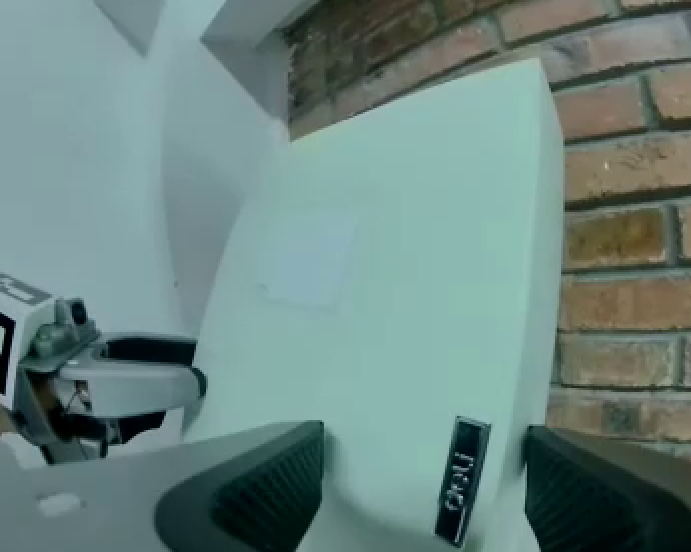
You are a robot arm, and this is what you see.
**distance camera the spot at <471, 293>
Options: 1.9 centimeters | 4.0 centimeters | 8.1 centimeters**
8.1 centimeters

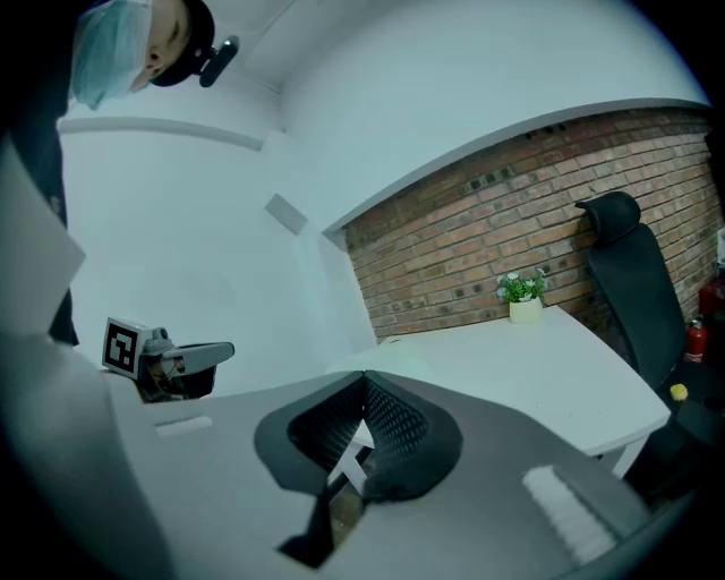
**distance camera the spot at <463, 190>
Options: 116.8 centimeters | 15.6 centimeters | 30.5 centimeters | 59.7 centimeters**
59.7 centimeters

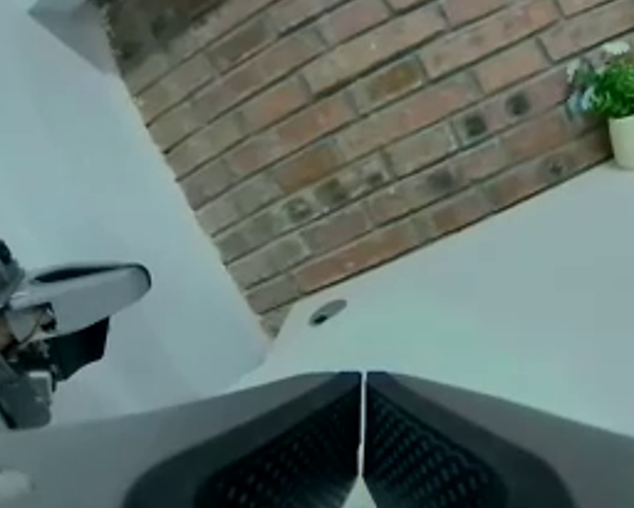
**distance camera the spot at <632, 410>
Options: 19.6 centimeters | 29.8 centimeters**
19.6 centimeters

